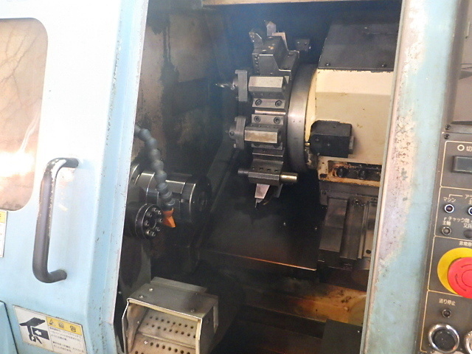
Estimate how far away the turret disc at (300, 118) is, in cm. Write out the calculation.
Endpoints: (303, 64), (295, 171)
True size ≈ 30.6 cm
Size in the image = √((303 - 295)² + (171 - 64)²) = 107 px
Focal length ≈ 380 px
Depth = focal length × true size / size in the image = 380 × 30.6 / 107 = 108.7 cm
